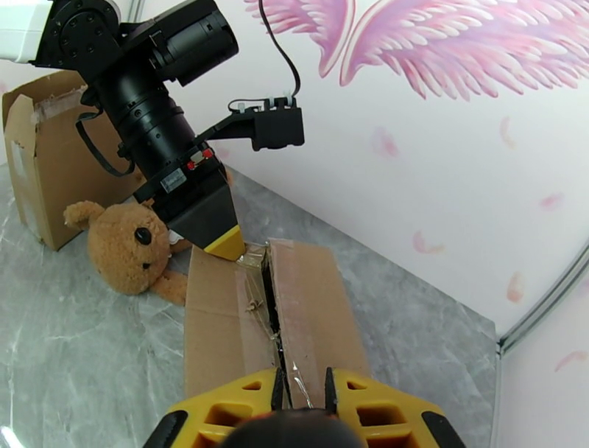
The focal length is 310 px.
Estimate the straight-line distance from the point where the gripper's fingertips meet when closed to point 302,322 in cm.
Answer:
12.7

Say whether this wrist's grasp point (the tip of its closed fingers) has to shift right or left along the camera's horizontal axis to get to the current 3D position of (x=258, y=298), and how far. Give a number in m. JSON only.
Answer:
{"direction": "left", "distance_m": 0.035}

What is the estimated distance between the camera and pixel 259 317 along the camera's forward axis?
22.0 cm

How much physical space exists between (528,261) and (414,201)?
271 millimetres

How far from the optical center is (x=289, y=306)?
0.729 feet

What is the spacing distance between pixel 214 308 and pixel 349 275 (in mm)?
358

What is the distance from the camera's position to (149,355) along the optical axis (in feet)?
1.01

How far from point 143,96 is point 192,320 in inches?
6.66

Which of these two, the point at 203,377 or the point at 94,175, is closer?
the point at 203,377

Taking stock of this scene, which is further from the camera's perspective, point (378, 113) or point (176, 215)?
point (378, 113)

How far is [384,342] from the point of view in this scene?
44.3 centimetres

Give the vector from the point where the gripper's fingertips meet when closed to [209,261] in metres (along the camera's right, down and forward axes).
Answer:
(-0.078, -0.018, 0.157)

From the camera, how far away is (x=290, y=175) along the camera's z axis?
63.2cm

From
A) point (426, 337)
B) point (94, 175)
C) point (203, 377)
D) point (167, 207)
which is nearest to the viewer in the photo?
point (203, 377)

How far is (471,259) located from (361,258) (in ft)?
0.72

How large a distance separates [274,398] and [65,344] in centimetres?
35.3

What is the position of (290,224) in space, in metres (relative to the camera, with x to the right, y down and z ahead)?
(-0.022, 0.001, 0.597)

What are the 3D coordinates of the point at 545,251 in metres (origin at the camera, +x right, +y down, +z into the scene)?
(0.471, 0.054, 0.452)

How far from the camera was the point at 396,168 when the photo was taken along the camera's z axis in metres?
0.53

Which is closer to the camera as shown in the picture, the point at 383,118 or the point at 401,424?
the point at 401,424

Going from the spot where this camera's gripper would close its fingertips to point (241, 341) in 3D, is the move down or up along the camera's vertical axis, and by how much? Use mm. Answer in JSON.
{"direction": "down", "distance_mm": 30}

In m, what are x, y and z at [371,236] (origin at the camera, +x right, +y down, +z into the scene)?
(0.137, 0.024, 0.610)

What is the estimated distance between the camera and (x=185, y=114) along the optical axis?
2.242 feet

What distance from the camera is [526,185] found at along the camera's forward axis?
43.2cm

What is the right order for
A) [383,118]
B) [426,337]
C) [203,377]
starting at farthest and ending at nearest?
1. [383,118]
2. [426,337]
3. [203,377]

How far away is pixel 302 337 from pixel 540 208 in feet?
1.63

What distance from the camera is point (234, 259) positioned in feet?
0.85
